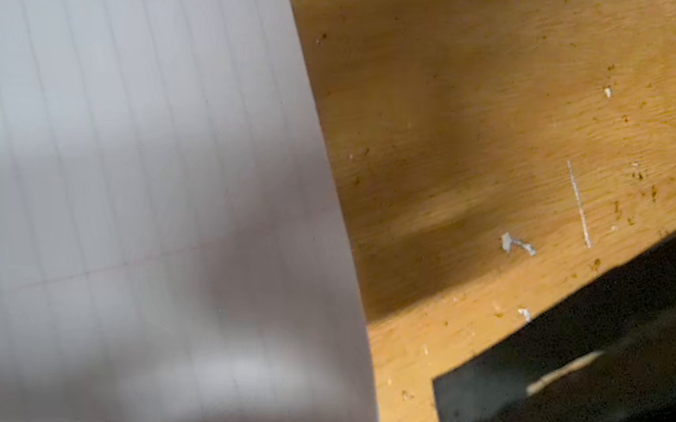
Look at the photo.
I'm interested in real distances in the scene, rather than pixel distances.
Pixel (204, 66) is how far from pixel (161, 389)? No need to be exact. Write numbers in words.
seven centimetres

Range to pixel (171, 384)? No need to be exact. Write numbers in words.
twelve centimetres

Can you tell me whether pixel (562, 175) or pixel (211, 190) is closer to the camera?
pixel (211, 190)

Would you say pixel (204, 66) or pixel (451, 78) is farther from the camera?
pixel (451, 78)

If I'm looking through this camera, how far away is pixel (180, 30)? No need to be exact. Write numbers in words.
fourteen centimetres

